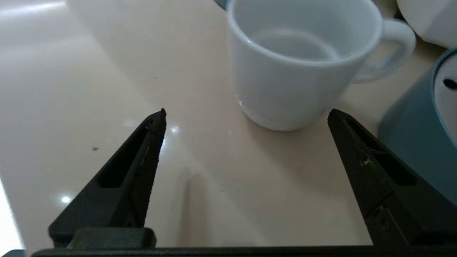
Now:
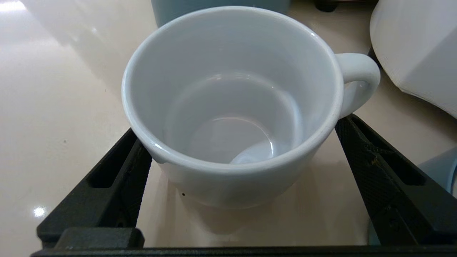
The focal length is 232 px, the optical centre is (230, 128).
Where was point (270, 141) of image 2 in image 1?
hidden
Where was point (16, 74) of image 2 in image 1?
[110, 35]
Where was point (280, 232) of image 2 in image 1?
[332, 142]
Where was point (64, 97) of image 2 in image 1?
[150, 50]
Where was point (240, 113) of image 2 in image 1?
[300, 52]
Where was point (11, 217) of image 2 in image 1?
[127, 128]
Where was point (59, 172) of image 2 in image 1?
[155, 101]
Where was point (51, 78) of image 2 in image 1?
[136, 37]
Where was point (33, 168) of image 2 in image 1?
[136, 98]
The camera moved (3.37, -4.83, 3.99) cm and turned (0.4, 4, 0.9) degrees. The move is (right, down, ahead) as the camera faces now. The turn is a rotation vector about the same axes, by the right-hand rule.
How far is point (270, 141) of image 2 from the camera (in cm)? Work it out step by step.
Match in image 1: hidden, so can't triangulate
Depth by eye ≈ 13.3 cm
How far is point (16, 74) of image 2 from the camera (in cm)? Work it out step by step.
Match in image 1: (110, 35)
Lens distortion: small
Without the rotation = (110, 35) rotated by (-0.4, -4, -0.9) degrees = (88, 35)
Shift in x = 88 - 16 = 72 px
Pixels from centre = 88 - 230 = -142 px
Depth = (focal length × move right - pixels from centre × move ahead) / shift = (232 × 3.37 - (-142) × 3.99) / 72 = (781.84 - (-566.58)) / 72 = 1348.42 / 72 = 18.7 cm
